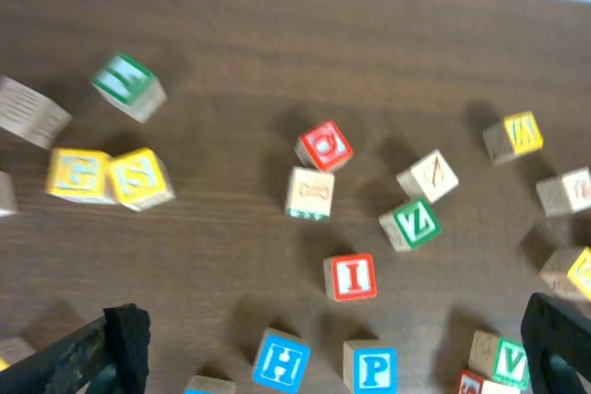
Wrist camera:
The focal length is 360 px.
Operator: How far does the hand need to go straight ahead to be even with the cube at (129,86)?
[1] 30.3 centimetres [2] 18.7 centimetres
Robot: 2
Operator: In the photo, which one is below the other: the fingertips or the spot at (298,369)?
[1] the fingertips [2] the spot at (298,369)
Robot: 2
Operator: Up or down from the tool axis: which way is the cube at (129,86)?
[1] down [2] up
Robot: 2
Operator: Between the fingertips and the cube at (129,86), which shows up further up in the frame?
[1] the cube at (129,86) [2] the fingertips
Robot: 1
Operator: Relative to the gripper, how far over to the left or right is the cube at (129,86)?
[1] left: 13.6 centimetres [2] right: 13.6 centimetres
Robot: 1
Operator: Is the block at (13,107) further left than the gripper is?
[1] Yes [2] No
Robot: 1
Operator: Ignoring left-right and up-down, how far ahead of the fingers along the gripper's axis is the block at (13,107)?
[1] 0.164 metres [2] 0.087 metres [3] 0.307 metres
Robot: 1
